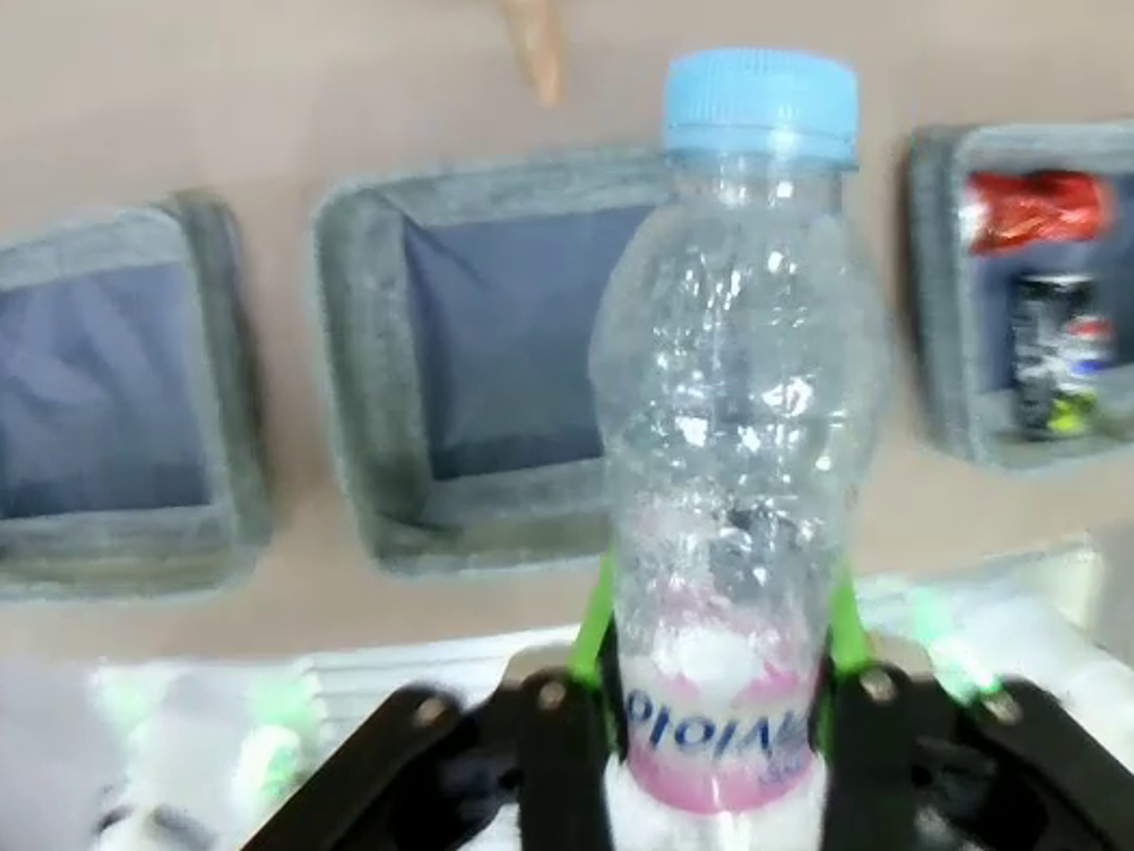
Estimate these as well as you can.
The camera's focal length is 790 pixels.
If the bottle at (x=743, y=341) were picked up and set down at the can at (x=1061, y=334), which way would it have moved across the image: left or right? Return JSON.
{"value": "right"}

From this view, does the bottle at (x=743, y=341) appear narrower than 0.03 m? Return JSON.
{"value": false}

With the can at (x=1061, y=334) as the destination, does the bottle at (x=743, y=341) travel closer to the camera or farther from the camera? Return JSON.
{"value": "farther"}

